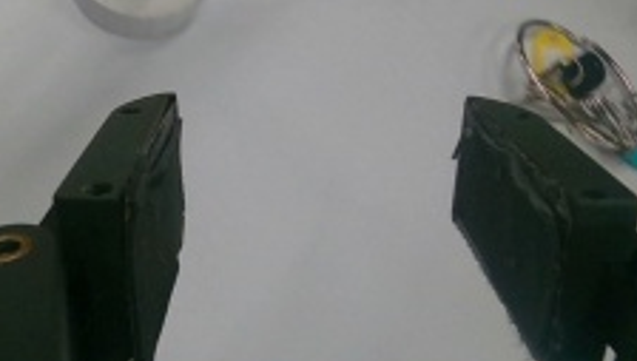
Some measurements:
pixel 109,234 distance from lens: 8 cm.
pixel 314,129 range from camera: 29 cm.
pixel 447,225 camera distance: 29 cm.
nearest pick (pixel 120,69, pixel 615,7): Pixel 120,69.
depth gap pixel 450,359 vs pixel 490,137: 17 cm.
